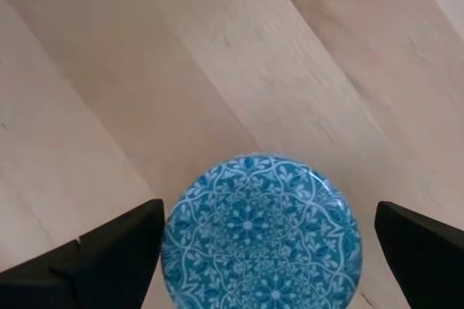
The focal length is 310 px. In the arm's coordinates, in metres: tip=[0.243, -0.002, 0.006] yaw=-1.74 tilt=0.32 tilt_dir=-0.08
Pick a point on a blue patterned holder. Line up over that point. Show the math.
Blue patterned holder: at (261, 257)
Going straight down, the gripper lands at: (275, 216)
Offset right in the picture ≈ -0.005 m
Offset up in the picture ≈ -0.010 m
Picture right, in the arm's axes = (cos(yaw), sin(yaw)) = (cos(-1.74), sin(-1.74)) = (-0.168, -0.986)
Picture up, in the arm's axes = (-sin(yaw), cos(yaw)) = (0.986, -0.168)
Move = offset right × picture right + offset up × picture up = -0.005 × (-0.168, -0.986) + (-0.010) × (0.986, -0.168) = (-0.009, 0.007) m
Goal = tip + move = (0.243, -0.002) + (-0.009, 0.007) = (0.234, 0.005) m
Distance to move = √((-0.009)² + 0.007²) = 0.011 m
Already lined up (within 0.02 m)? 0.011 < 0.02, so yes
